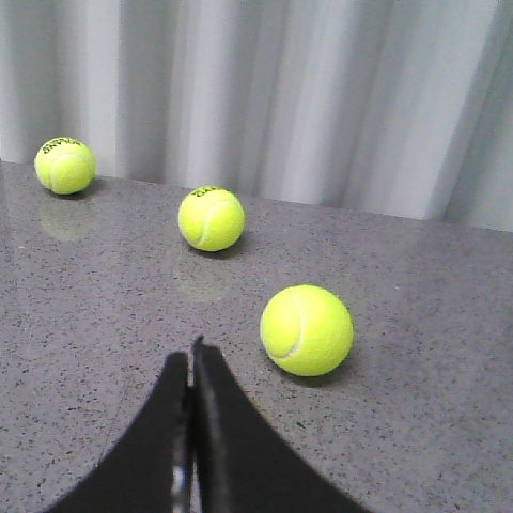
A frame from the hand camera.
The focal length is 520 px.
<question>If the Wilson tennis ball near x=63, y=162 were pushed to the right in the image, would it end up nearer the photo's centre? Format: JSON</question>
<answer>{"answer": "yes"}</answer>
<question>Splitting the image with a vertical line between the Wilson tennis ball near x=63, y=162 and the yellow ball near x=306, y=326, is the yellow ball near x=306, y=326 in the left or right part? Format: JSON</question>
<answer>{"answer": "right"}</answer>
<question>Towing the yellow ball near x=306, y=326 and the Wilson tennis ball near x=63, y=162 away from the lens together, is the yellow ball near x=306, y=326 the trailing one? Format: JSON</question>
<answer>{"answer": "yes"}</answer>
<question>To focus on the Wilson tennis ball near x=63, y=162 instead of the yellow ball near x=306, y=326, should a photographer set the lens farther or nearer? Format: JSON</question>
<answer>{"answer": "farther"}</answer>
